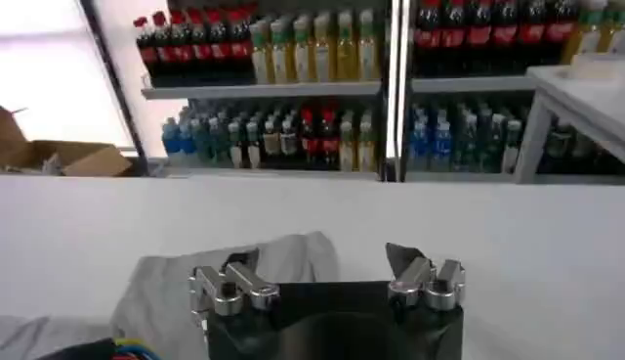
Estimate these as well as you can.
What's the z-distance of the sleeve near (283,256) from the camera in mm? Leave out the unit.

296

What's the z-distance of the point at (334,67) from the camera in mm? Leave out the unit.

1070

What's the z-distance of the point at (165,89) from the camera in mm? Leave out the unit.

1176

